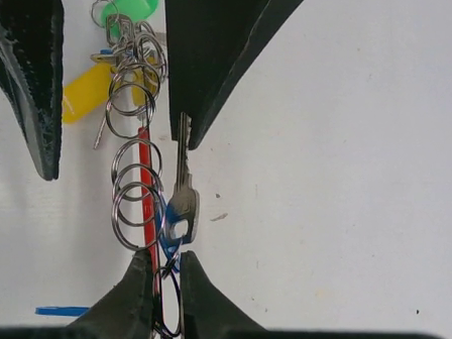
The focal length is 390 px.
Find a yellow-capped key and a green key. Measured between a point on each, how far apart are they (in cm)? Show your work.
Yellow-capped key: pixel (85, 93), depth ≈ 24.6 cm
Green key: pixel (136, 2), depth ≈ 26.9 cm
Offset across the image ≈ 7.6 cm
Depth offset = 26.9 - 24.6 = 2.3 cm
Straight-line distance = sqrt(offset across the image^2 + depth offset^2) = sqrt(7.6^2 + 2.3^2) = 7.9 cm
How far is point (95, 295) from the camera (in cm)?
25.6
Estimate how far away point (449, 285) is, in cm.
41.9
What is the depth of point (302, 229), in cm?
33.2
